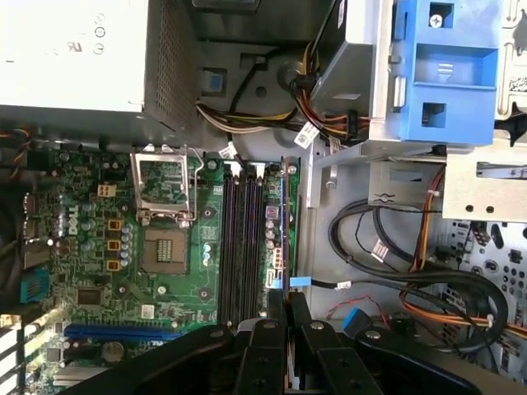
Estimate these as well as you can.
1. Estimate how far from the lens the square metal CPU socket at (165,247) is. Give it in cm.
about 29.6 cm
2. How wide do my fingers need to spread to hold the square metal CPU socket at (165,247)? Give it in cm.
about 4.0 cm
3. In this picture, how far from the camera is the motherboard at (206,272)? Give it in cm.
about 30.0 cm
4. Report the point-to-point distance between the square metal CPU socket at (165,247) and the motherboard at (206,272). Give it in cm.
about 4.4 cm
